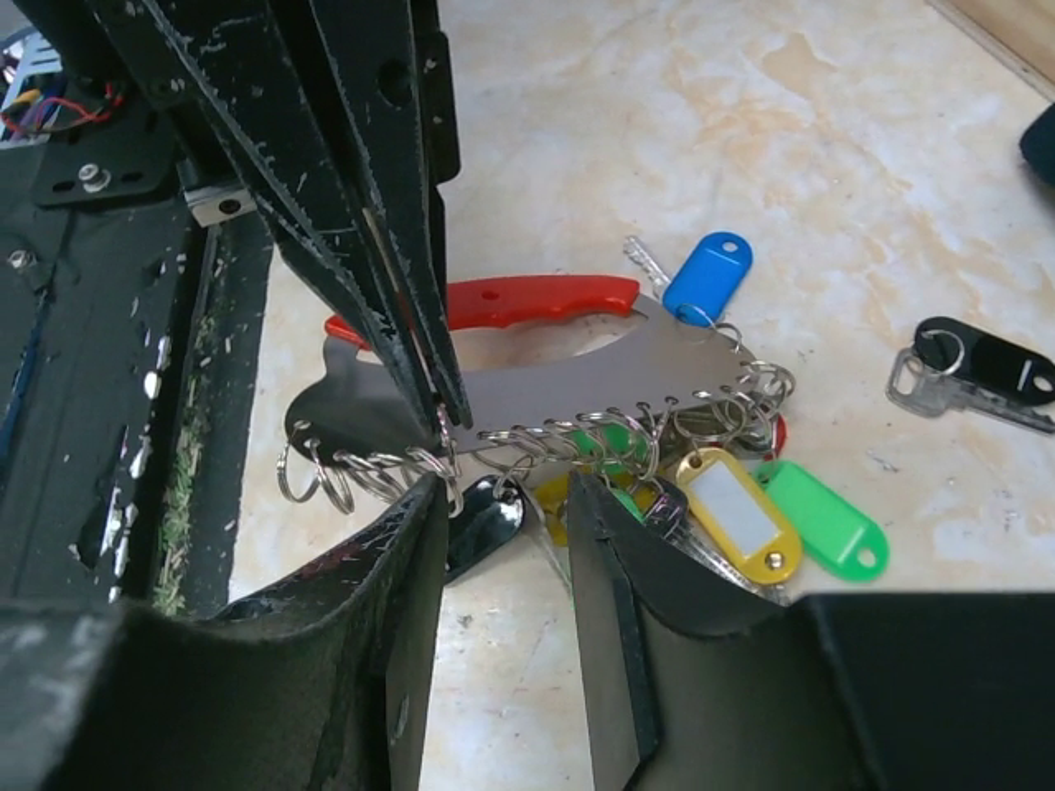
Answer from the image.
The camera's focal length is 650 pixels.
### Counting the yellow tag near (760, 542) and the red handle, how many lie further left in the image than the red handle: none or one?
none

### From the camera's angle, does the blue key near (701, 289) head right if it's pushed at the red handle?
no

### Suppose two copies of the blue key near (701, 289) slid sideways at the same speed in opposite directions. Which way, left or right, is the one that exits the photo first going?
right

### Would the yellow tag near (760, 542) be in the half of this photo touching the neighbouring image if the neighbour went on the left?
no

